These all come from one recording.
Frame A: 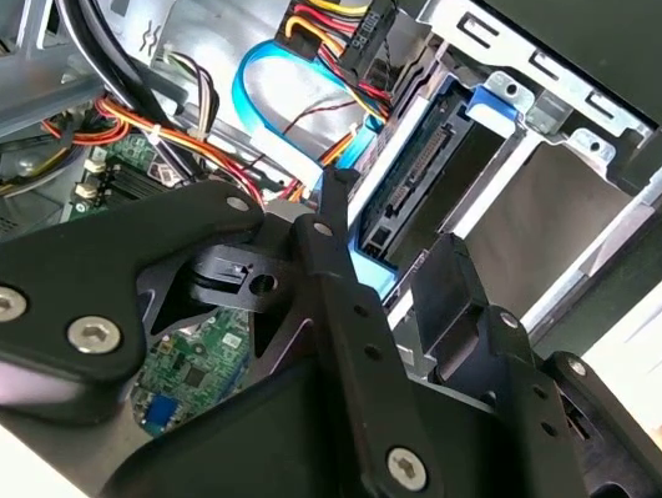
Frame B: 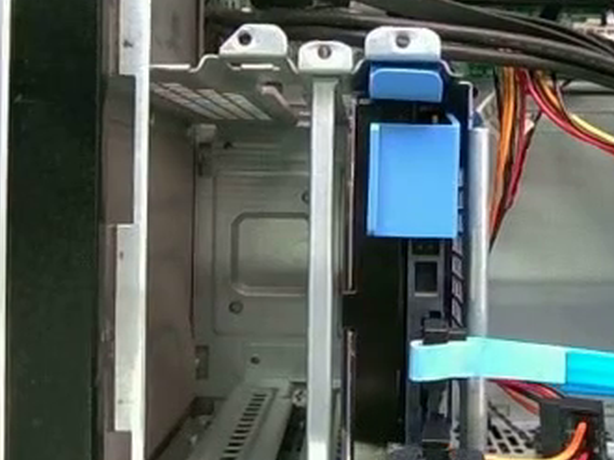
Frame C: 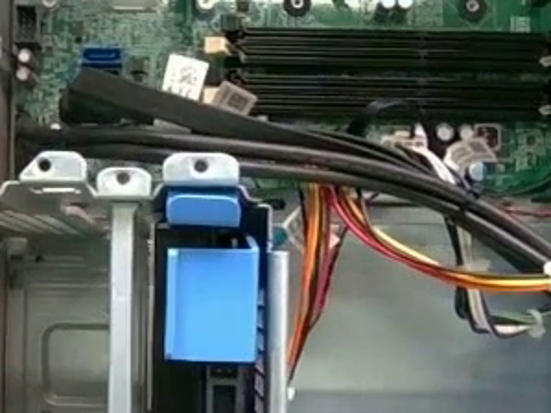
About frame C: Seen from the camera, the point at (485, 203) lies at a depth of 10.2 in.
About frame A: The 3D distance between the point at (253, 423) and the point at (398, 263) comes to 5.3 in.
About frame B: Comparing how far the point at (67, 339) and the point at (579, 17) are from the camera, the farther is the point at (579, 17).
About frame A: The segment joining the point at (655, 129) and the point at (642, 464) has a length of 4.2 in.
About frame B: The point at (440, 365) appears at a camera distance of 6.3 in.
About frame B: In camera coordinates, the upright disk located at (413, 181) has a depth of 6.6 in.
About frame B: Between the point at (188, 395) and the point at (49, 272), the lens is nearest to the point at (49, 272).
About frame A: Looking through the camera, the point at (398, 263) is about 7.8 in away.
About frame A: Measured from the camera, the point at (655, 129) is 5.9 in away.
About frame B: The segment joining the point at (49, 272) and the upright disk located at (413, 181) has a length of 3.2 in.
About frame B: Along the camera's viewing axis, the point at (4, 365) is 6.3 in out.
